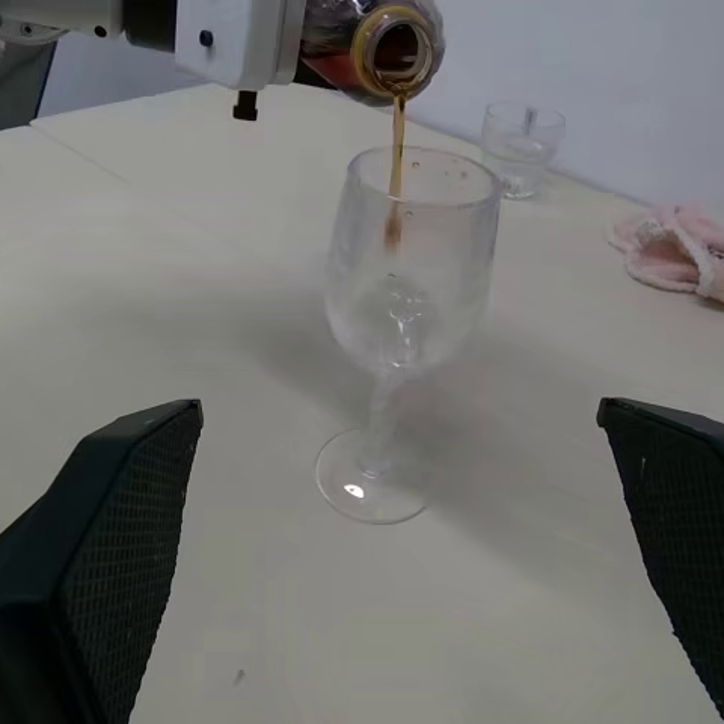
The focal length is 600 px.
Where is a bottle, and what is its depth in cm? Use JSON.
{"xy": [376, 49], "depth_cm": 21.3}
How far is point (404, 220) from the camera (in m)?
0.219
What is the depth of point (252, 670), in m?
0.247
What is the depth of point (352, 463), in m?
0.337
